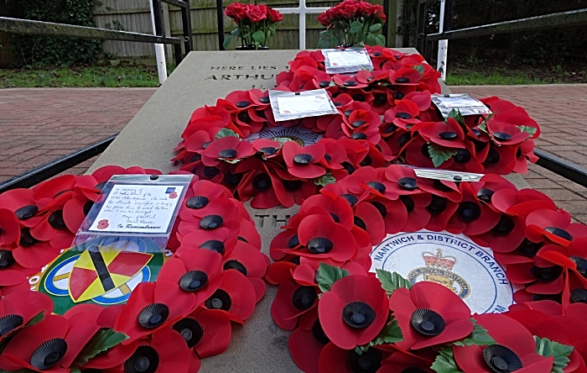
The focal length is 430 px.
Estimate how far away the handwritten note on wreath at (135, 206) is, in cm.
94.6
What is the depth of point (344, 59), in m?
1.809
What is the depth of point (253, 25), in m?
2.658
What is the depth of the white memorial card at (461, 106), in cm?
138.6
